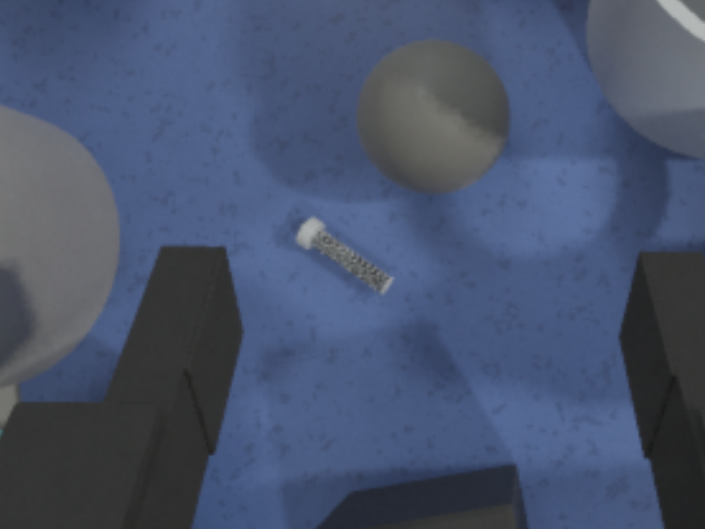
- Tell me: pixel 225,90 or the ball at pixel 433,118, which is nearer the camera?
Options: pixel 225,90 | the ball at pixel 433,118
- the ball at pixel 433,118
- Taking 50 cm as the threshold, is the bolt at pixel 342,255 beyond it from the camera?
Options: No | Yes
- No
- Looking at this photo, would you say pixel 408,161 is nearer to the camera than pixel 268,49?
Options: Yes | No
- Yes
